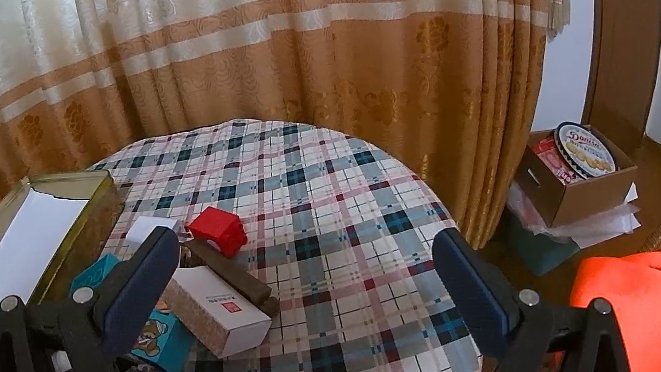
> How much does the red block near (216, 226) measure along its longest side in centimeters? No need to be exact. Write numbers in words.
Five centimetres
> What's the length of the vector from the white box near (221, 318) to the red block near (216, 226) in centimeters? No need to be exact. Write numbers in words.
Ten centimetres
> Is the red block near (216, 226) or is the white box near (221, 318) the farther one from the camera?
The red block
